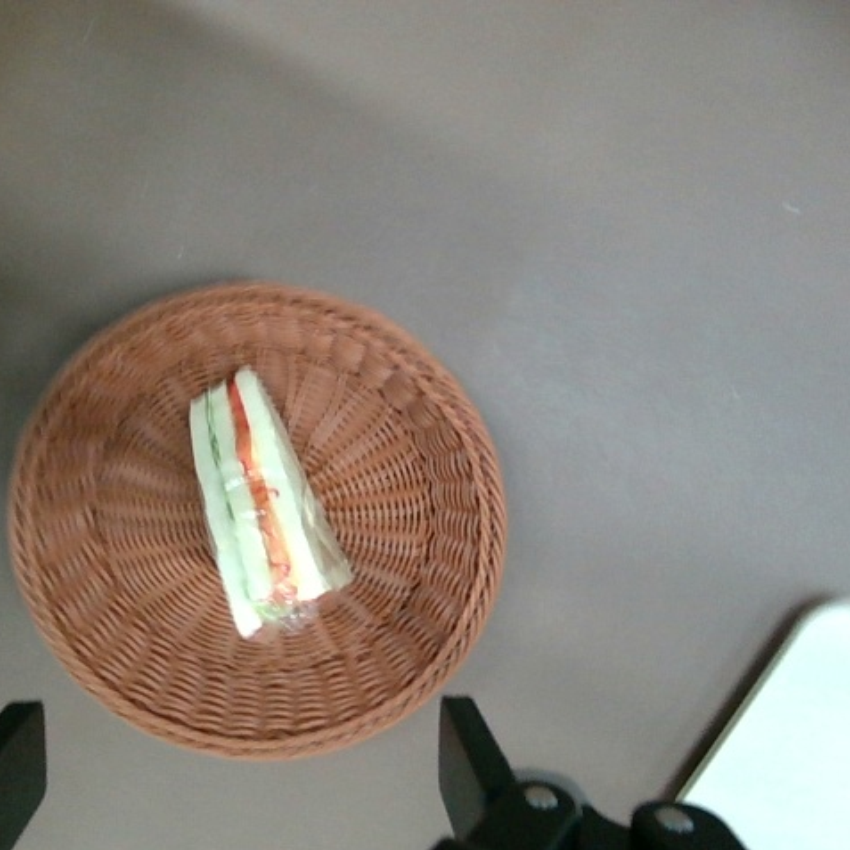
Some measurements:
<question>Give me the depth of the round reddish-brown wicker basket.</question>
<answer>45.3 centimeters.</answer>
<question>how wide would u say the round reddish-brown wicker basket is</question>
<answer>28.9 centimeters.</answer>
